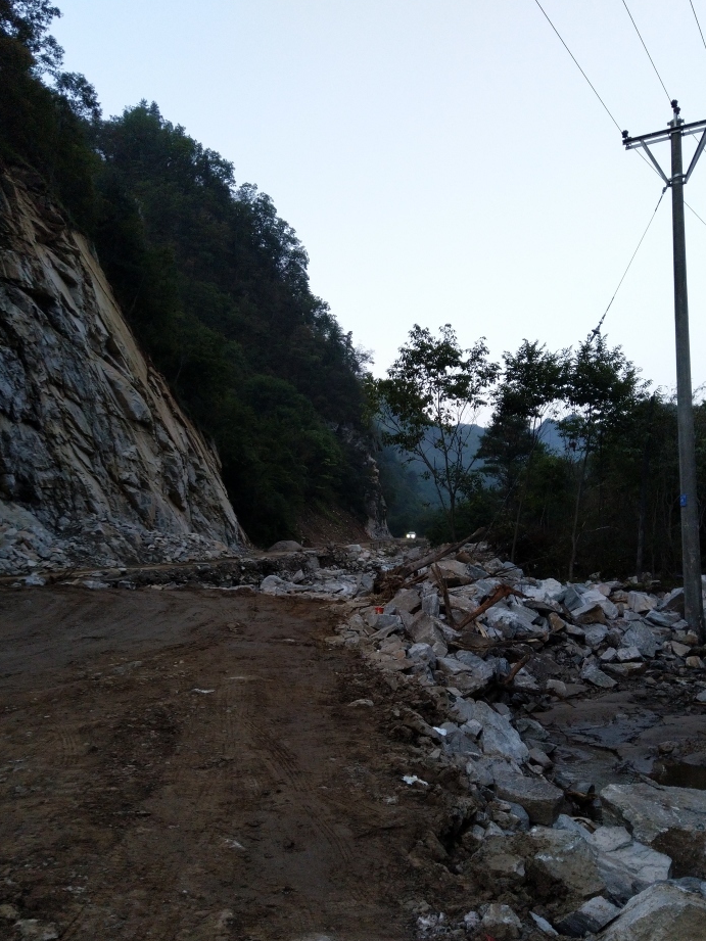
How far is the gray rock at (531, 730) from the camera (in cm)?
753.9
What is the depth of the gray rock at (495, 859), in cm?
344.8
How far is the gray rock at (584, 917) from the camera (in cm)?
296.9
